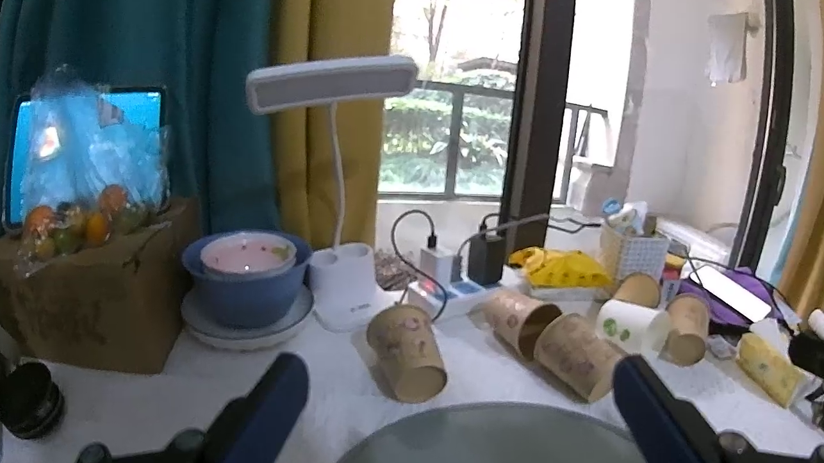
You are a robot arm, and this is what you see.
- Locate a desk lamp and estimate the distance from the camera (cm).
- 333,95, 31.8 cm
